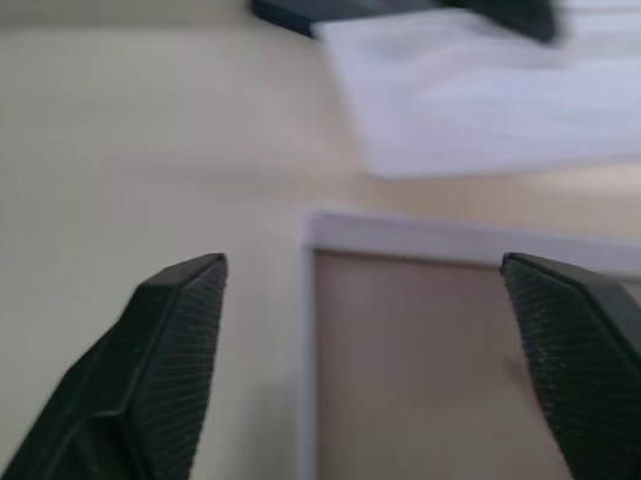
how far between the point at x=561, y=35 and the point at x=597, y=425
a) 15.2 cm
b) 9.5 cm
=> a) 15.2 cm
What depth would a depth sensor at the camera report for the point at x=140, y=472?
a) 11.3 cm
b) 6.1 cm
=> b) 6.1 cm
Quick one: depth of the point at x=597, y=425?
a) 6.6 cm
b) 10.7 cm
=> a) 6.6 cm
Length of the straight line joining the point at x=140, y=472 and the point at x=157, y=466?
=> 0.2 cm
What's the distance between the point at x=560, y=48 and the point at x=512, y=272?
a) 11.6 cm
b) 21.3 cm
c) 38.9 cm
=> a) 11.6 cm
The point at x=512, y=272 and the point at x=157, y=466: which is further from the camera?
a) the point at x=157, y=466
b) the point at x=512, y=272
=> b) the point at x=512, y=272
